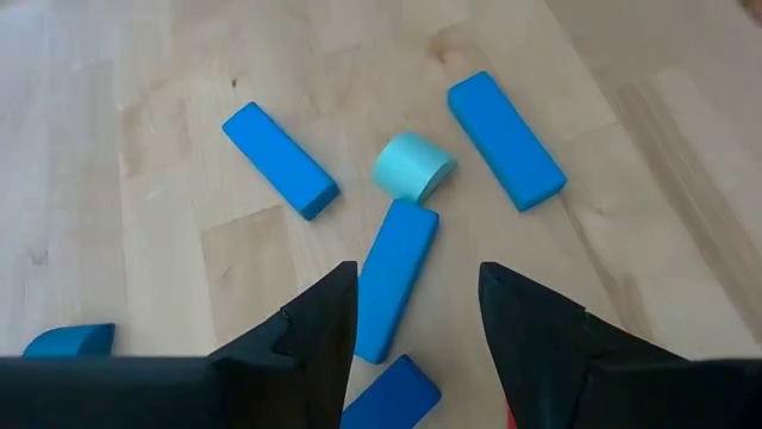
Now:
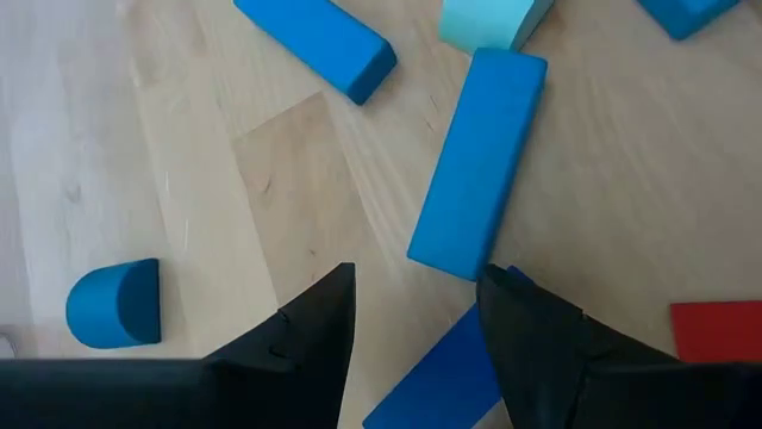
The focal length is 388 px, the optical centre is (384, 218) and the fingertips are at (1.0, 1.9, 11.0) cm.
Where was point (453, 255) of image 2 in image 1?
[362, 343]
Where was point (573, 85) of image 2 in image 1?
[456, 230]
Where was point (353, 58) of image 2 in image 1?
[307, 186]
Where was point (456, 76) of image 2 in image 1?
[380, 209]
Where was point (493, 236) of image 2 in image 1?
[392, 331]
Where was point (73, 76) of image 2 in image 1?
[61, 155]
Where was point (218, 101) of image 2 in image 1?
[193, 198]
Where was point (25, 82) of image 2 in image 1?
[10, 152]
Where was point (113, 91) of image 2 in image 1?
[98, 174]
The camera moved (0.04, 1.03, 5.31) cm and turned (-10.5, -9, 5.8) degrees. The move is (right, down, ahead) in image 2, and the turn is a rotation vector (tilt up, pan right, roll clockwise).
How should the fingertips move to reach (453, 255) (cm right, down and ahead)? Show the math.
Match in image 1: (362, 343)
Lens distortion: small
With the camera's turn undone = (362, 343) rotated by (10.5, 9, -5.8) degrees = (432, 267)
Parallax in x = 432 − 453 = -21 px
Pixels from centre = 432 − 384 = 48 px
Depth = (focal length × move right − pixels from centre × move ahead) / parallax = (388 × 0.04 − 48 × 5.31) / (-21) = (15.52 − 254.88) / (-21) = -239.36 / (-21) = 11.4 cm
Right of the camera = (x − centre x) × depth / focal length = (453 − 384) × 11.4 / 388 = 2.0 cm
Down from the camera = (y − centre y) × depth / focal length = (255 − 218) × 11.4 / 388 = 1.1 cm
From the fingertips = (right, down, depth) − fingertips = (2.0, 1.1, 11.4) − (1.0, 1.9, 11.0) = (1.0, -0.8, 0.4) cm
Between the fingers? maybe
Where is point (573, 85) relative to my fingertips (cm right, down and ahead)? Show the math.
Match in image 1: (456, 230)
Lens distortion: small
With the camera's turn undone = (456, 230) rotated by (10.5, 9, -5.8) degrees = (520, 146)
Parallax in y = 146 − 85 = 61 px
Pixels from centre = 146 − 218 = -72 px
Depth = (focal length × move down − pixels from centre × move ahead) / parallax = (388 × 1.03 − (-72) × 5.31) / 61 = (399.64 − (-382.32)) / 61 = 781.96 / 61 = 12.8 cm
Right of the camera = (x − centre x) × depth / focal length = (573 − 384) × 12.8 / 388 = 6.2 cm
Down from the camera = (y − centre y) × depth / focal length = (85 − 218) × 12.8 / 388 = -4.4 cm
From the fingertips = (right, down, depth) − fingertips = (6.2, -4.4, 12.8) − (1.0, 1.9, 11.0) = (5.2, -6.3, 1.8) cm
Between the fingers? no
